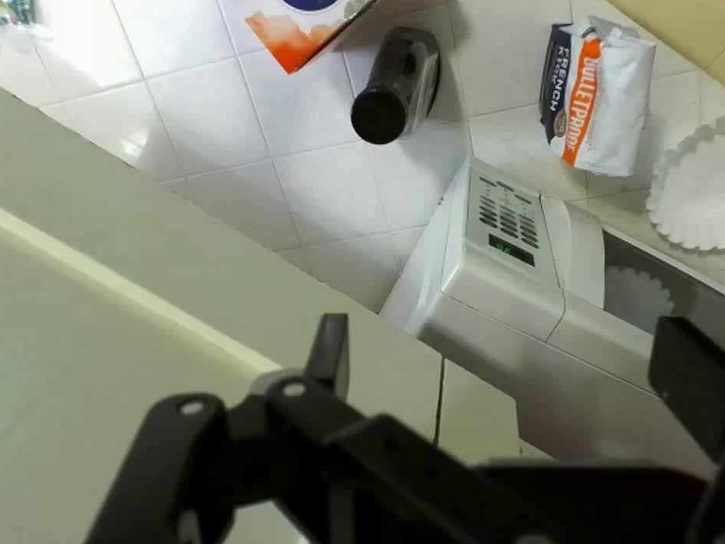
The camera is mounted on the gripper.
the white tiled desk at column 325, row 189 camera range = 0.625 metres
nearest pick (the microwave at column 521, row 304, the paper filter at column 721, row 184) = The microwave
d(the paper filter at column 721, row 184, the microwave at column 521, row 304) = 0.326 metres
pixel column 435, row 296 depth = 0.373 metres
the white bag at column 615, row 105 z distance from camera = 0.405 metres
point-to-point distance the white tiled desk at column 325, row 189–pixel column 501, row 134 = 0.197 metres
